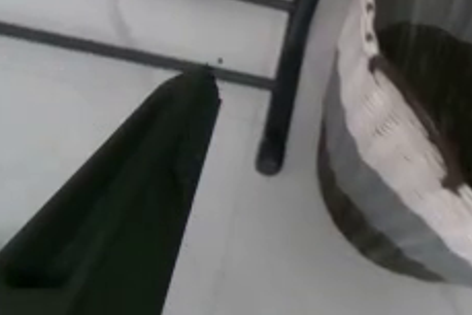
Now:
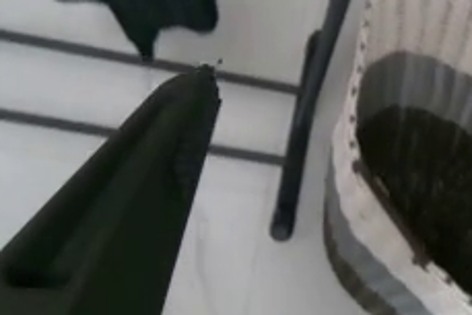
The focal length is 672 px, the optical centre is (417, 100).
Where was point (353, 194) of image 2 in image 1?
[367, 103]
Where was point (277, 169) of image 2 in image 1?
[265, 93]
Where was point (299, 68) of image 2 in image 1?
out of view
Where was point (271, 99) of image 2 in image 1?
[260, 15]
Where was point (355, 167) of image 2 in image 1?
[373, 65]
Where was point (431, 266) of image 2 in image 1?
[465, 189]
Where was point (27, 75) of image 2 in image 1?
out of view
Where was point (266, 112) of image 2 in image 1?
[255, 29]
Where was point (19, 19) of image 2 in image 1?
out of view
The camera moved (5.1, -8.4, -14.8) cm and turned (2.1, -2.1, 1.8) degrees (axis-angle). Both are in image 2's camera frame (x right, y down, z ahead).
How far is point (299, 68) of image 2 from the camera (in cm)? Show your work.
Match in image 1: out of view, so can't triangulate
Estimated depth: about 125.2 cm
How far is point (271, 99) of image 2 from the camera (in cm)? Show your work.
Match in image 1: (260, 15)
Lens distortion: small
With the camera's turn undone = (260, 15) rotated by (-2.1, 2.1, -1.8) degrees = (284, 45)
Disparity in y = 45 - 99 = -54 px
Pixels from centre = 45 - 100 = -55 px
Depth = (focal length * move down - pixels from centre * move ahead) / disparity = (672 * (-8.4) - (-55) * (-14.8)) / (-54) = (-5644.8 - 814) / (-54) = -6458.8 / (-54) = 119.6 cm
